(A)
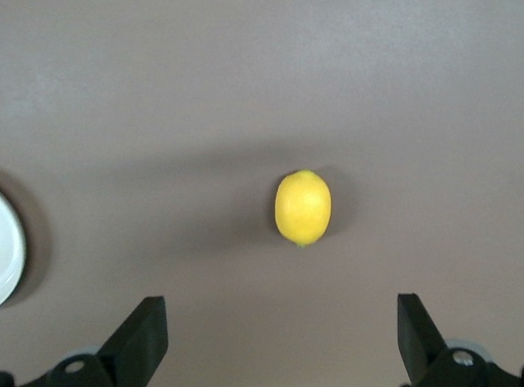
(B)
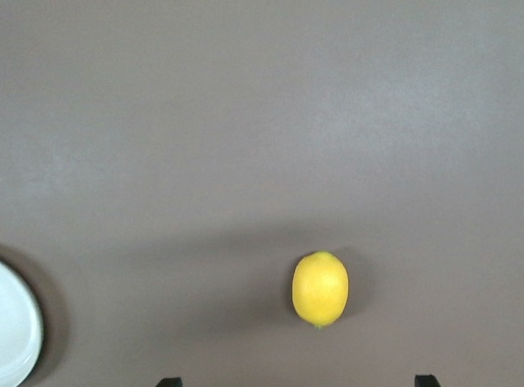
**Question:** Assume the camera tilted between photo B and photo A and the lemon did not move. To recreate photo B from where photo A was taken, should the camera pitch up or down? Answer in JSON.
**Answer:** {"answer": "up"}

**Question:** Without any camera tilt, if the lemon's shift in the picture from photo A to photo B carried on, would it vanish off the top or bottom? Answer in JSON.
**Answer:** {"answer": "bottom"}

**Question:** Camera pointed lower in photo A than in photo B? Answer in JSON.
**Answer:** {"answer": "yes"}

